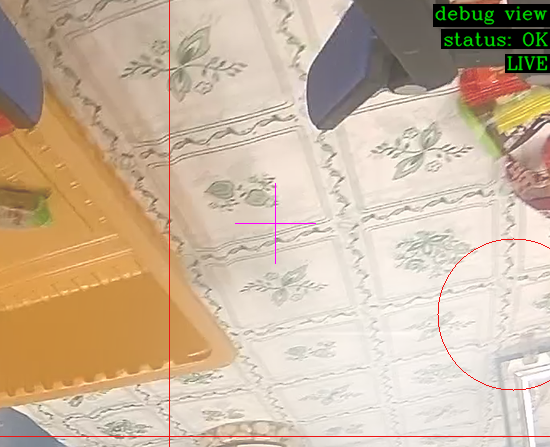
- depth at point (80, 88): 10 in.
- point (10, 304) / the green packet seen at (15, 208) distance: 5 in.
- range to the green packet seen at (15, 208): 12 in.
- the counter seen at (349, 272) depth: 15 in.
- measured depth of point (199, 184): 12 in.
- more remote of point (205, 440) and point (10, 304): Point (205, 440).
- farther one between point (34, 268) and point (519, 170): Point (34, 268).
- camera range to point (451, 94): 11 in.
